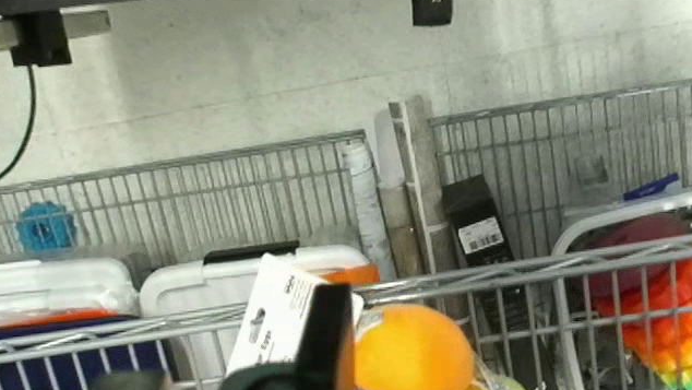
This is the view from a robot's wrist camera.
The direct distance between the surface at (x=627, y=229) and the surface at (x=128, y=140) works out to 76 centimetres.
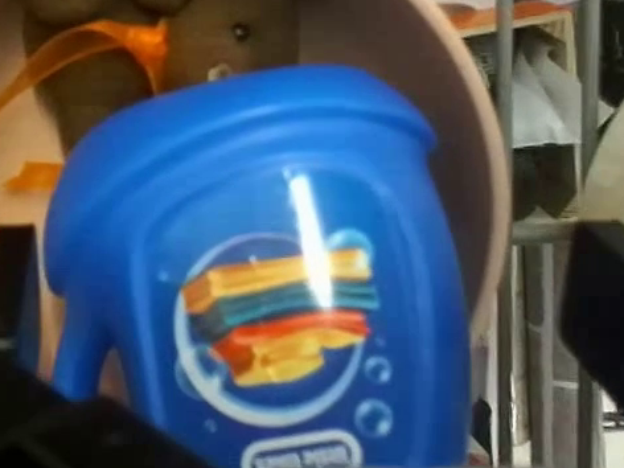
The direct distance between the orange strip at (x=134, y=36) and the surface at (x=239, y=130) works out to 4 centimetres.
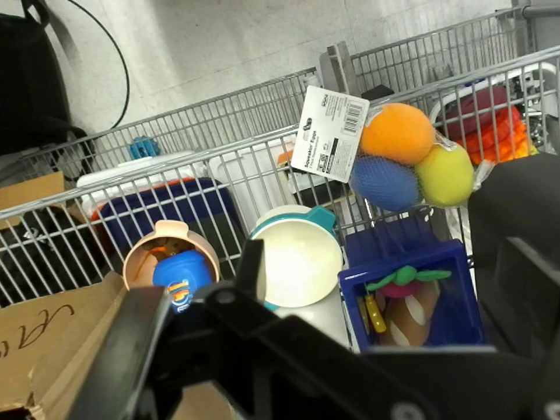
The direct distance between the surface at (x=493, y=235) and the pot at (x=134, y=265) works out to 45 centimetres.
